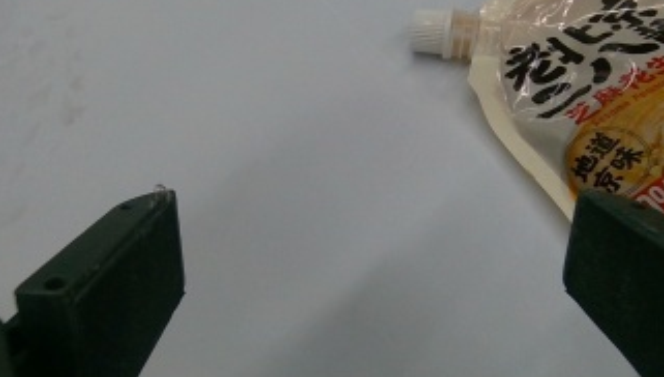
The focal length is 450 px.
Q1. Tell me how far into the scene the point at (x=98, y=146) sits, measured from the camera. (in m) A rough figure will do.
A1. 0.21 m.

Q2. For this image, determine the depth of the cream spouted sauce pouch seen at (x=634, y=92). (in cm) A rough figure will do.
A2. 15 cm.

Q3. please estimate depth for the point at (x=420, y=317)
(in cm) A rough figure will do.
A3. 14 cm.

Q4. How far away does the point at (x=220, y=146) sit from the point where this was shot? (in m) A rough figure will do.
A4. 0.19 m.

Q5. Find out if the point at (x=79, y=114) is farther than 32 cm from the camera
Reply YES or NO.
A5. NO.

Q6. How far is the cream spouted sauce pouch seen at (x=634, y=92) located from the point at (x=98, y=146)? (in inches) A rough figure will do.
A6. 9 in.

